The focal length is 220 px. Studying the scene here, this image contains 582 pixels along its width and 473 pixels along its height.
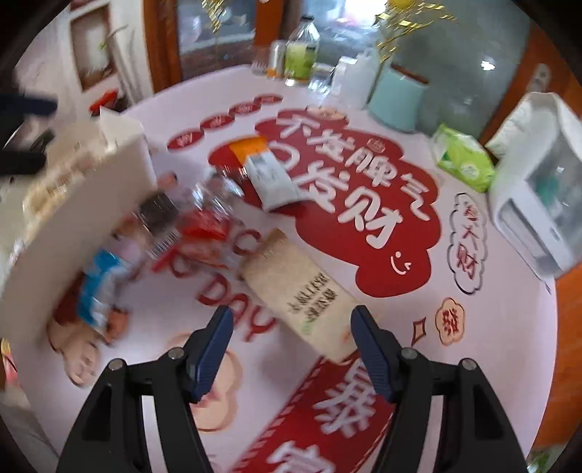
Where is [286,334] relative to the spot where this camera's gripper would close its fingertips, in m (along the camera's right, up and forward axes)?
(-0.006, -0.034, 0.048)

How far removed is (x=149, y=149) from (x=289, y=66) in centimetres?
38.5

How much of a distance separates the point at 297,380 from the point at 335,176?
240 mm

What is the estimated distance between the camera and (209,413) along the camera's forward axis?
0.135 m

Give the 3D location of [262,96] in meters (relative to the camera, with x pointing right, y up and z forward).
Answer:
(-0.062, 0.329, 0.389)

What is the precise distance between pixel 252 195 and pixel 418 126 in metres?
0.482

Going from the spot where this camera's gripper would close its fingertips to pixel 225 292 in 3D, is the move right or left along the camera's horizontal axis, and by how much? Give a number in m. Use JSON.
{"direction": "left", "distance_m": 0.060}

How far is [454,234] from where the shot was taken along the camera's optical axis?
0.851 ft

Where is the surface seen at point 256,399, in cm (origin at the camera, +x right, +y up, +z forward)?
(-2.8, -11.8, 14.7)

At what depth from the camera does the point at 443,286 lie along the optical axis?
216mm

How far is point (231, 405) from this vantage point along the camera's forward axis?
0.466ft

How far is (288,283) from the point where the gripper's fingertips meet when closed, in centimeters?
5.7

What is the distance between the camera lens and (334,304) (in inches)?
7.09

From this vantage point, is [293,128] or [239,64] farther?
[239,64]

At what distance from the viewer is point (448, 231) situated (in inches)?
10.22

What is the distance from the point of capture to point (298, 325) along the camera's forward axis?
0.553 ft

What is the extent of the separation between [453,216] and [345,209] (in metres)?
0.193

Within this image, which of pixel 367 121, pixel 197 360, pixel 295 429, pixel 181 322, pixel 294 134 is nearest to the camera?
pixel 197 360

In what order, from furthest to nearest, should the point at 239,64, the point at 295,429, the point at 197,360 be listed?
the point at 239,64 → the point at 295,429 → the point at 197,360

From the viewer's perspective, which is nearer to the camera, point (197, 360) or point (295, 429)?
point (197, 360)

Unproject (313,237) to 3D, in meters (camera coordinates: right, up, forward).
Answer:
(0.022, 0.013, 0.226)

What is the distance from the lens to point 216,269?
0.198m

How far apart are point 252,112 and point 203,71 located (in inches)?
28.68

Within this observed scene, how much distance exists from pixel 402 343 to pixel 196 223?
0.216 metres

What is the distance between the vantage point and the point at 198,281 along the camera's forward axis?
190 mm

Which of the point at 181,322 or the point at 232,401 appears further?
the point at 181,322

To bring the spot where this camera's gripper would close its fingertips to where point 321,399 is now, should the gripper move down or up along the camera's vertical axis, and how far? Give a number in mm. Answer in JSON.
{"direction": "down", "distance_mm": 86}
